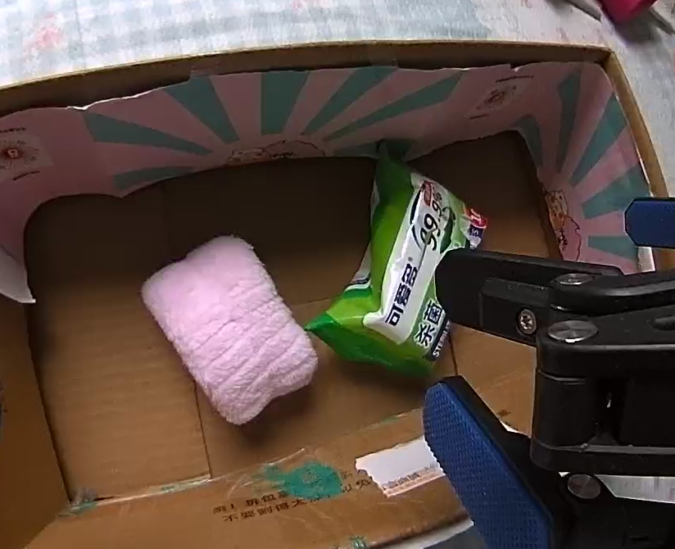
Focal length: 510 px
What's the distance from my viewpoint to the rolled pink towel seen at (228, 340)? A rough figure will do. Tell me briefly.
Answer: I'd estimate 202 millimetres.
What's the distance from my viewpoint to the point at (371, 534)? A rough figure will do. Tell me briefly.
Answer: I'd estimate 154 millimetres.
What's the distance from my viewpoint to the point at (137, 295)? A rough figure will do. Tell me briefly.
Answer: I'd estimate 231 millimetres.
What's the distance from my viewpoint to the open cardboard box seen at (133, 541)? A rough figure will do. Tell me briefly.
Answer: I'd estimate 157 millimetres.
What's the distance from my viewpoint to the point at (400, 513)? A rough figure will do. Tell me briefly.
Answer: I'd estimate 164 millimetres.
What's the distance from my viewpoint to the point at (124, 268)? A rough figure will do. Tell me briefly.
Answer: I'd estimate 230 millimetres.
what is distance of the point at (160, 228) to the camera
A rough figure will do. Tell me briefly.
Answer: It's 237 millimetres away.
